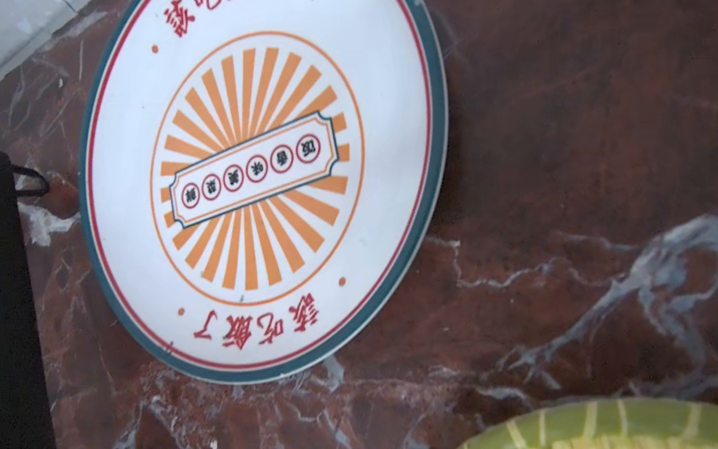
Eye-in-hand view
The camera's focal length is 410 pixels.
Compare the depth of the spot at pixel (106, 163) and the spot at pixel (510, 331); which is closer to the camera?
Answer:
spot at pixel (510, 331)
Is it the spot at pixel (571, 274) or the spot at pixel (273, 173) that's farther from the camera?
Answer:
spot at pixel (273, 173)
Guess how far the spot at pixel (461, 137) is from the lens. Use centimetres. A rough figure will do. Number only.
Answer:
16
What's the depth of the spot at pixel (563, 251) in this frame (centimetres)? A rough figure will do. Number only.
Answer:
14
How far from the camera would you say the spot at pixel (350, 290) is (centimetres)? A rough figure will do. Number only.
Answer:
16
